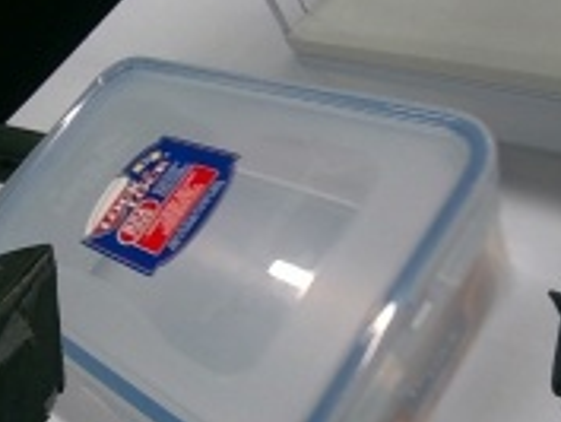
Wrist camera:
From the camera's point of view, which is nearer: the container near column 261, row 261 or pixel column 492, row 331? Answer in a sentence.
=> Of the container near column 261, row 261 and pixel column 492, row 331, nearest the camera position is the container near column 261, row 261.
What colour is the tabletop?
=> The tabletop is white.
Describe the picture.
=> A clear plastic box with a blue-edged lid and a blue and red label sits on a white surface, with dark gripper parts at the sides.
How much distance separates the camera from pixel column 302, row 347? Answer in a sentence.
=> The estimated depth of pixel column 302, row 347 from the camera is 7.0 in.
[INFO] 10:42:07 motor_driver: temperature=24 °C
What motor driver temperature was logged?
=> The logged temperature was 24 °C.
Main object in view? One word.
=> Container
